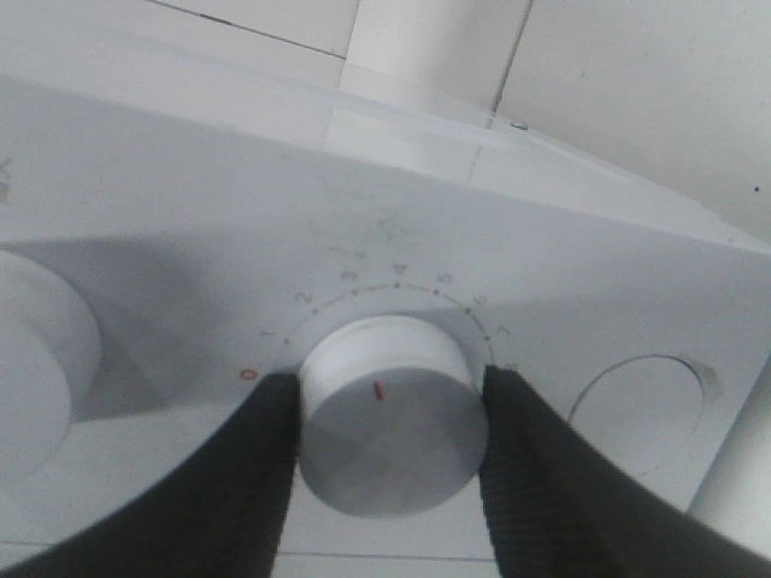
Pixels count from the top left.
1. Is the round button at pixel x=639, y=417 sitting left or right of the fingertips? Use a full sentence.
Horizontally, the round button at pixel x=639, y=417 is offset from the gripper to the right.
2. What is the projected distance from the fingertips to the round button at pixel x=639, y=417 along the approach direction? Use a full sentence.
Ignoring sideways offset, the round button at pixel x=639, y=417 is ahead of the fingertips along the gripper's axis by 1.9 centimeters.
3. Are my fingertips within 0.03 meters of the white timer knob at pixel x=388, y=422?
yes
